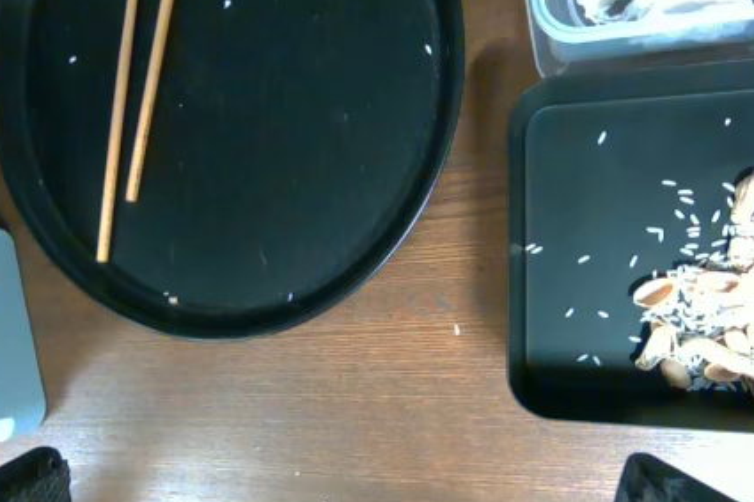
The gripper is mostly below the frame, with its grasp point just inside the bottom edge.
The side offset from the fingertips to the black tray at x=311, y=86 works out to 2.1 centimeters to the left.
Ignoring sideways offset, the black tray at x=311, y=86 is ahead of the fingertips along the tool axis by 32.7 centimeters.
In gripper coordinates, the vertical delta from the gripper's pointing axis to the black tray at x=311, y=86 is 2.4 centimeters up.
